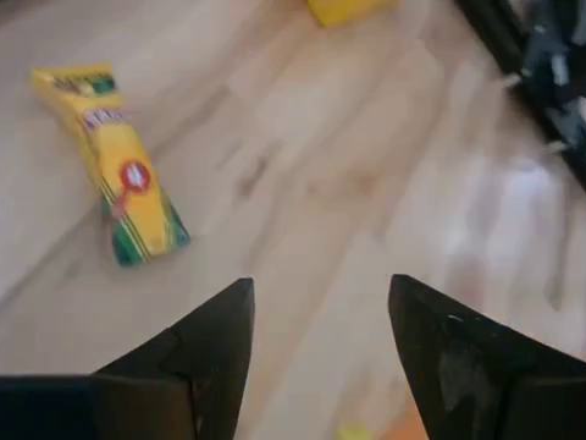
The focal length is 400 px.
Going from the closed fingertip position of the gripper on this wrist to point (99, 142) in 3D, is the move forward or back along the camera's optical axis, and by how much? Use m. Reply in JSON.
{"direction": "forward", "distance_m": 0.062}

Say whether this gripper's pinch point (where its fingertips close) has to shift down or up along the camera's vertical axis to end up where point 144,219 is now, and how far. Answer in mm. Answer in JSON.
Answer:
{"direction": "up", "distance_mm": 20}

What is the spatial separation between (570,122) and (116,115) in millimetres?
520

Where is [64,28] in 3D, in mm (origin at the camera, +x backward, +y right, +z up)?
(-197, -115, 96)

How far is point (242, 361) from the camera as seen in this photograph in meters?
0.087

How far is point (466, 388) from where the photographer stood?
0.227 ft

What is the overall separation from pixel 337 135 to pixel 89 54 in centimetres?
16.3

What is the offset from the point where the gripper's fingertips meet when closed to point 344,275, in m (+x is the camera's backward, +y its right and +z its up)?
(-0.152, 0.025, -0.016)

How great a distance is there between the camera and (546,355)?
0.208ft

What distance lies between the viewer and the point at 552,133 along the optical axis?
48.0cm

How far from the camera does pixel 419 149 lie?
340 mm

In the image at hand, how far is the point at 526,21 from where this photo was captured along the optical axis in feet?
1.683

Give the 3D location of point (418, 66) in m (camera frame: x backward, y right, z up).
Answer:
(-0.370, 0.117, 0.143)

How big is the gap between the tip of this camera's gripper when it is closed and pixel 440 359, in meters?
0.038

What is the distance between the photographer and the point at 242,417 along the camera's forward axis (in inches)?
7.93

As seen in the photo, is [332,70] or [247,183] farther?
[332,70]

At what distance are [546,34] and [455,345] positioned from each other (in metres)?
0.552

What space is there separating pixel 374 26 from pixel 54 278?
315 millimetres

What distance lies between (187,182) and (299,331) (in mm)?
107

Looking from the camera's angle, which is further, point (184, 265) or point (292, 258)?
point (292, 258)

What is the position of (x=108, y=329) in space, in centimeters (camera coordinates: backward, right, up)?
(-17.7, -8.4, -4.9)

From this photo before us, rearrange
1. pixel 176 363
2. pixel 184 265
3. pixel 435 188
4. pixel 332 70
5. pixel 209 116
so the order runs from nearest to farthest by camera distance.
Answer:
pixel 176 363 < pixel 184 265 < pixel 209 116 < pixel 332 70 < pixel 435 188

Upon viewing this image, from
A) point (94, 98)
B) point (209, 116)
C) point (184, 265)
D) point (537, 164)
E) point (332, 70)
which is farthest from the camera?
point (537, 164)

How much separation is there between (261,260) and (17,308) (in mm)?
118

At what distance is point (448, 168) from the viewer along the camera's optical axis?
0.358 metres

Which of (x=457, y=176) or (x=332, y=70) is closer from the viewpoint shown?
(x=332, y=70)

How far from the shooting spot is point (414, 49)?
372 mm
